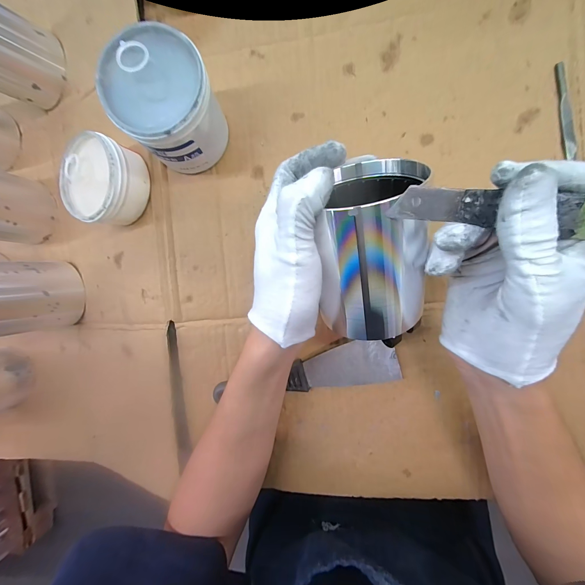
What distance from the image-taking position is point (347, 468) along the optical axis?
293 millimetres

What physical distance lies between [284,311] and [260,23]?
1.012 ft

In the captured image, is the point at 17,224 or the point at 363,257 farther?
the point at 17,224

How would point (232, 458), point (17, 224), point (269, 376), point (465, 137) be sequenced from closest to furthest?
point (269, 376)
point (232, 458)
point (465, 137)
point (17, 224)

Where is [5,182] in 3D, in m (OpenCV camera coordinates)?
(-0.360, -0.138, 0.343)

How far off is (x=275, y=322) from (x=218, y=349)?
0.137 metres

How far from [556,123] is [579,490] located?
0.303 m

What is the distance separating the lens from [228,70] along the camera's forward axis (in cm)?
28.4

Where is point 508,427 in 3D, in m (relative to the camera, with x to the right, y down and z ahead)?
(0.155, 0.097, 0.196)

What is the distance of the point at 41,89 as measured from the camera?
0.342 metres

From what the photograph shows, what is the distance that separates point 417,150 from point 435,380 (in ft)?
0.739

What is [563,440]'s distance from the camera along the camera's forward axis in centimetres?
19.2

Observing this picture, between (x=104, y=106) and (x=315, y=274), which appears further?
(x=104, y=106)

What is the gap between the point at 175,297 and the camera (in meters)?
0.297

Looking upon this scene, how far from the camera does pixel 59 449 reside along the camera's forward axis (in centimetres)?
40.6

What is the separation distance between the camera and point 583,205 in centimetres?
13.4

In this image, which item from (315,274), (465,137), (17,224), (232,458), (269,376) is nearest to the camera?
(315,274)

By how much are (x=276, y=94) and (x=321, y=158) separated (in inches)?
5.39

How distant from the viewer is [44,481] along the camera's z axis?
1.301 m

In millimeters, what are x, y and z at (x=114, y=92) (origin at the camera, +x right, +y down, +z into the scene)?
(-141, -159, 216)

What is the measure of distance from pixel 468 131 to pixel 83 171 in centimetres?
37.5

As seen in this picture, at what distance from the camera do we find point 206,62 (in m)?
0.286

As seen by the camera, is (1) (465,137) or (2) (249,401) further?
(1) (465,137)
